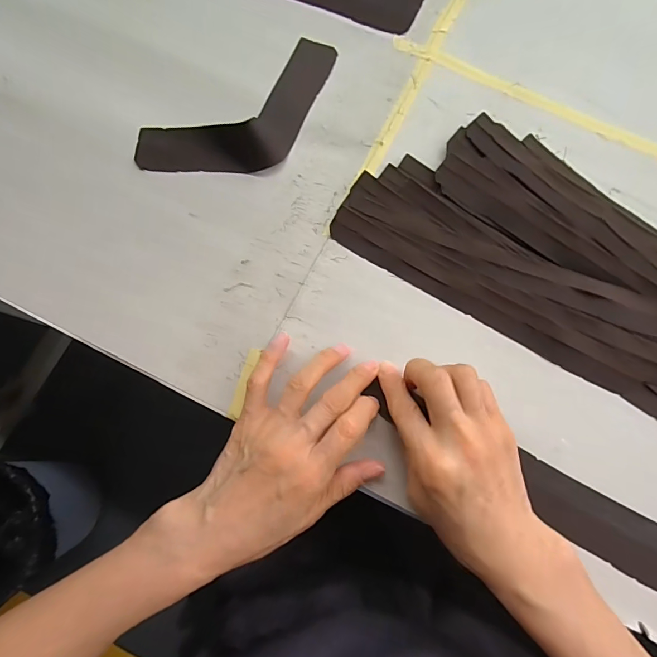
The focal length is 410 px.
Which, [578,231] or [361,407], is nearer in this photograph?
[361,407]

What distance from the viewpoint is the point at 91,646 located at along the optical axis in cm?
25.0

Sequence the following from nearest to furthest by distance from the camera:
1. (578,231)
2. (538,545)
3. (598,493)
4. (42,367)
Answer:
(538,545)
(598,493)
(578,231)
(42,367)

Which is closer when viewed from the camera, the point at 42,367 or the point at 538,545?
the point at 538,545

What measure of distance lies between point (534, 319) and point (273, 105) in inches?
11.34

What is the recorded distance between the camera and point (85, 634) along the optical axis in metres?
0.241

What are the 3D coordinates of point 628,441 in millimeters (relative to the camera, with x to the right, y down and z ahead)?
(218, 82, 294)

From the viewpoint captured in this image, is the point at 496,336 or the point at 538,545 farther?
the point at 496,336

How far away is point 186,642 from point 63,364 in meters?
0.793

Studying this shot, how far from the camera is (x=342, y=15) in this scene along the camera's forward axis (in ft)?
1.294

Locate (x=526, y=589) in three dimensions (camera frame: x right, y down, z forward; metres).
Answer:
(0.111, 0.147, 0.228)

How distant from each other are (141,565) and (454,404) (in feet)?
0.687

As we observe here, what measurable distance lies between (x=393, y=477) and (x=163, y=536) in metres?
0.154

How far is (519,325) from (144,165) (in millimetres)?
337

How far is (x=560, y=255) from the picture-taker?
320 mm

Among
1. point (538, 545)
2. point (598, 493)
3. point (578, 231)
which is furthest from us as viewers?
point (578, 231)

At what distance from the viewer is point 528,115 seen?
36.3 cm

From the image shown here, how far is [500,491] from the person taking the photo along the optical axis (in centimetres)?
23.9

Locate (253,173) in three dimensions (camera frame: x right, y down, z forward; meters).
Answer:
(-0.065, -0.134, 0.349)

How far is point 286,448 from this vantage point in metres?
0.252

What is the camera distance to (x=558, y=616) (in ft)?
0.735

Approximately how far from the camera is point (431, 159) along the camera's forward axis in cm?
34.4

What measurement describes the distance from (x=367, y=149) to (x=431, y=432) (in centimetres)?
24.4
